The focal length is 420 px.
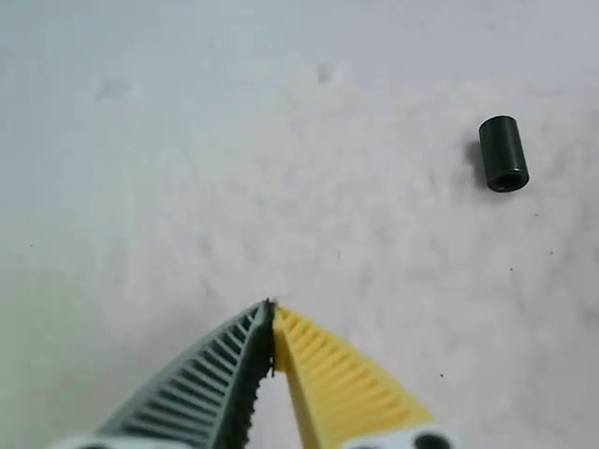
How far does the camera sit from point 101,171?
0.809 feet

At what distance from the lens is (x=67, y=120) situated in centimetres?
27.3

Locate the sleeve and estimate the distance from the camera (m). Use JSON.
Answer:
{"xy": [504, 154], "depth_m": 0.198}

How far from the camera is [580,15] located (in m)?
0.263

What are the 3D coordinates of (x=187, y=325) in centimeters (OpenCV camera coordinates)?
(-5.2, 4.5, 19.2)

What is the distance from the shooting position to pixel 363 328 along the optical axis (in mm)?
181

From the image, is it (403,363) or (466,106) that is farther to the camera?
(466,106)

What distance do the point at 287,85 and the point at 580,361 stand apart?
208 mm

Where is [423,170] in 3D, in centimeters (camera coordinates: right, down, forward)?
(6.3, -2.9, 21.8)

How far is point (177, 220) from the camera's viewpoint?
0.728 ft

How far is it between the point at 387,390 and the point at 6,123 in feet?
0.998

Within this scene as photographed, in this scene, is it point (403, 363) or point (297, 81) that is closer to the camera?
point (403, 363)

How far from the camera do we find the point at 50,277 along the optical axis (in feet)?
0.702

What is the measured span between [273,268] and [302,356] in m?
0.100

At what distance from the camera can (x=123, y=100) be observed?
276 mm

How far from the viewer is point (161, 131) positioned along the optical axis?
25.7 cm

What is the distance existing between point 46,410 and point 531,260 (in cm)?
22.0
